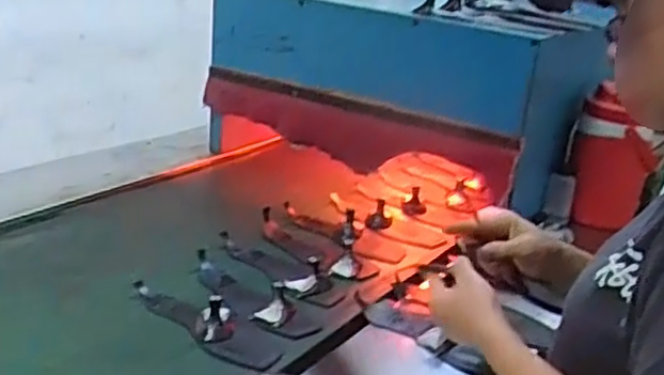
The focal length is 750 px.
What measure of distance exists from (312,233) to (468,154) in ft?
0.979

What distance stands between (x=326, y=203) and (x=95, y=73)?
4.134 ft

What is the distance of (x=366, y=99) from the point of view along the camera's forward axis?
1.361 metres

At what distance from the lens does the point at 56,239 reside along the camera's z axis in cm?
116.3

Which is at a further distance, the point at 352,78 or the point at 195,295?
the point at 352,78

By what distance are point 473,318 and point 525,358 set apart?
0.256ft

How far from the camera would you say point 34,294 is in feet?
3.333

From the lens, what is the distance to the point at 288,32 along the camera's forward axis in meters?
1.387

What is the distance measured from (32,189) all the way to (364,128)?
59.5 centimetres

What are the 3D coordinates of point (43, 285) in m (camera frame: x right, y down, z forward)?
(-0.395, 0.134, 1.033)

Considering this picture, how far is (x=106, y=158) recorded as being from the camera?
4.856 feet

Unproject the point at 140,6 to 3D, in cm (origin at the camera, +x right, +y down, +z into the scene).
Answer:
(-63.9, -60.2, 250.0)

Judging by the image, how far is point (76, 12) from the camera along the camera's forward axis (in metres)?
2.306

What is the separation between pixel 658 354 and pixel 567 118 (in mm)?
779

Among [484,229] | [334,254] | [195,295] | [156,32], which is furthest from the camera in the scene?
[156,32]

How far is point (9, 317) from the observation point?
965mm

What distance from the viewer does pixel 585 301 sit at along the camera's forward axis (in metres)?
0.749

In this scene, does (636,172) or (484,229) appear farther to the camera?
(636,172)

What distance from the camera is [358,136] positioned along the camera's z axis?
4.596 ft

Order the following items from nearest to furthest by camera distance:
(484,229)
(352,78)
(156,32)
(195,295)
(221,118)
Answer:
(484,229) → (195,295) → (352,78) → (221,118) → (156,32)

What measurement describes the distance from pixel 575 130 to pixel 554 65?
19.3 cm

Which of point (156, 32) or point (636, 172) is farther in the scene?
point (156, 32)

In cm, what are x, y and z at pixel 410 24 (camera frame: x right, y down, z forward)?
(13.4, -27.9, 127.5)
